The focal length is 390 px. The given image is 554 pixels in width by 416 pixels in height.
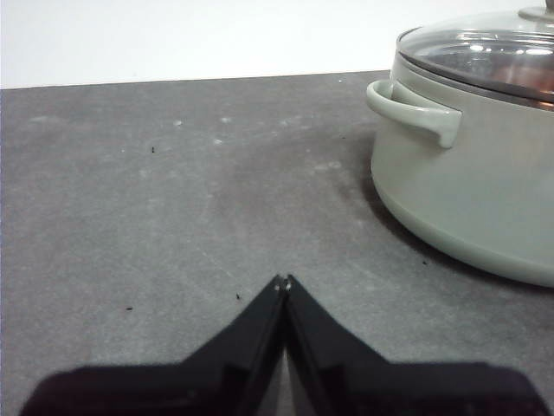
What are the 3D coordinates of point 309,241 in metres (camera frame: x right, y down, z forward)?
(0.022, 0.028, 0.329)

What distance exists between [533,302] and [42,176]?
0.456 m

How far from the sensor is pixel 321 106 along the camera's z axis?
596 millimetres

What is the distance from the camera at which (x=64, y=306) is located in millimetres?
269

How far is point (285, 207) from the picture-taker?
37.0 centimetres

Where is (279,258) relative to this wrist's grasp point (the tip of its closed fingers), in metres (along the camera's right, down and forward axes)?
(-0.003, 0.013, 0.179)

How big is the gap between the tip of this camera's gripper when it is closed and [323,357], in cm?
5.3

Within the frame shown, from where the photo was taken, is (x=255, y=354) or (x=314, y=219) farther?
(x=314, y=219)

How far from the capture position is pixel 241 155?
458mm

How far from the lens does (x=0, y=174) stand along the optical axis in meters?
0.412

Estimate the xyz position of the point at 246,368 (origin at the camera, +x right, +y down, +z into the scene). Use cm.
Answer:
(-0.7, 3.0, 7.4)

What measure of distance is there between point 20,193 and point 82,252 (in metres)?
0.128

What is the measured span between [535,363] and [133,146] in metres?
0.437

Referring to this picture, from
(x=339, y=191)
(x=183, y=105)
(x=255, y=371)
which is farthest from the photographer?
(x=183, y=105)

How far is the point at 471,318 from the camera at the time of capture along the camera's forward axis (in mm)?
264

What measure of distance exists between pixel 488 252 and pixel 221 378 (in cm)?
25.5

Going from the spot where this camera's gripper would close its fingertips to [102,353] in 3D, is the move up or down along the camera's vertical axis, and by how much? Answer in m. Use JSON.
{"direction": "down", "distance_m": 0.061}

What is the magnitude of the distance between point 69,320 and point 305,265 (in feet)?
0.547

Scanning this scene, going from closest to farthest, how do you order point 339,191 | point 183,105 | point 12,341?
point 12,341
point 339,191
point 183,105

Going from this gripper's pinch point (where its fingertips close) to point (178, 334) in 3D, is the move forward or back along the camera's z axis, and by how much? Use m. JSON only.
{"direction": "forward", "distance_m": 0.118}

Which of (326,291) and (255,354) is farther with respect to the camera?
(326,291)

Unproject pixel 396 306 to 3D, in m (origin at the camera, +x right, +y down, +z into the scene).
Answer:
(0.078, 0.068, 0.272)

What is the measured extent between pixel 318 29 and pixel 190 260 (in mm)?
560

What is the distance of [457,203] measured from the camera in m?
0.265

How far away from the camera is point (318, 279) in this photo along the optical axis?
0.959 feet

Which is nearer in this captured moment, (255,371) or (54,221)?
(255,371)

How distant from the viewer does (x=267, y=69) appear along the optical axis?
2.396 ft
